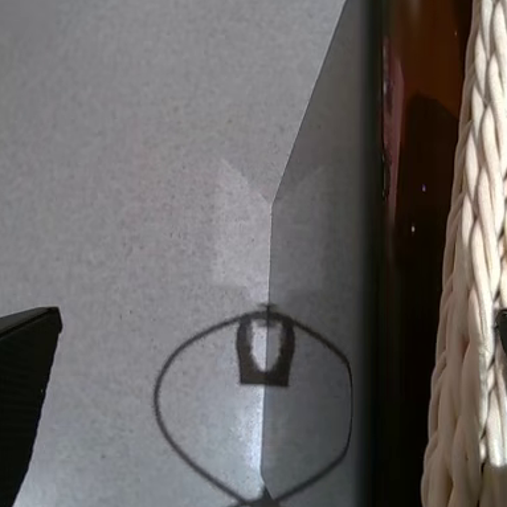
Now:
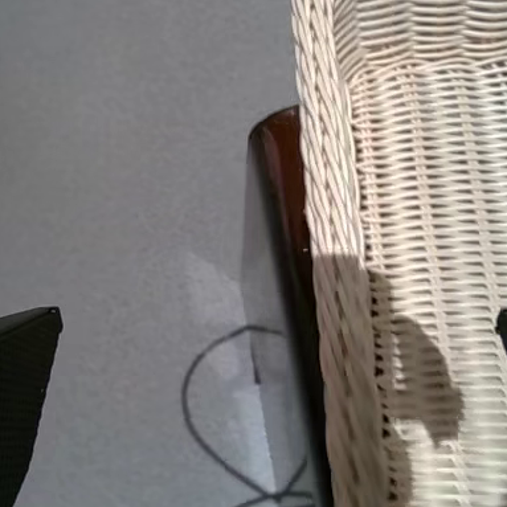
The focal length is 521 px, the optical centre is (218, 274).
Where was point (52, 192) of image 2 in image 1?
[88, 66]
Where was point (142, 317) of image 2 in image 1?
[157, 218]
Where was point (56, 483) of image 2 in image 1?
hidden
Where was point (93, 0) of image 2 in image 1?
out of view
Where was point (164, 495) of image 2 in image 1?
[140, 411]
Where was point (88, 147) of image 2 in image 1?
[138, 25]
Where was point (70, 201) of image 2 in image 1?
[106, 80]
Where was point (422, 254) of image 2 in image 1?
out of view
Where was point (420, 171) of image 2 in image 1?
out of view
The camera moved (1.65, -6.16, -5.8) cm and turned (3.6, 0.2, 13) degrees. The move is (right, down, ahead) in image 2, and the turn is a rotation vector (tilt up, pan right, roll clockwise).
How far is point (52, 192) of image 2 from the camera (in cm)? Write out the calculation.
In image 1: (88, 66)
Lens distortion: small
Without the rotation = (88, 66) rotated by (-3.6, -0.2, -13) degrees = (50, 136)
Disparity in y = 136 − 192 = -56 px
Pixels from centre = 136 − 274 = -138 px
Depth = (focal length × move down − pixels from centre × move ahead) ÷ disparity = (521 × (-6.16) − (-138) × (-5.8)) ÷ (-56) = (-3209.36 − 800.4) ÷ (-56) = -4009.76 ÷ (-56) = 71.6 cm
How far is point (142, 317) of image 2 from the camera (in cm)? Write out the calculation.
In image 1: (157, 218)
Lens distortion: small
Without the rotation = (157, 218) rotated by (-3.6, -0.2, -13) degrees = (148, 266)
Disparity in y = 266 − 317 = -51 px
Pixels from centre = 266 − 274 = -8 px
Depth = (focal length × move down − pixels from centre × move ahead) ÷ disparity = (521 × (-6.16) − (-8) × (-5.8)) ÷ (-51) = (-3209.36 − 46.4) ÷ (-51) = -3255.76 ÷ (-51) = 63.8 cm
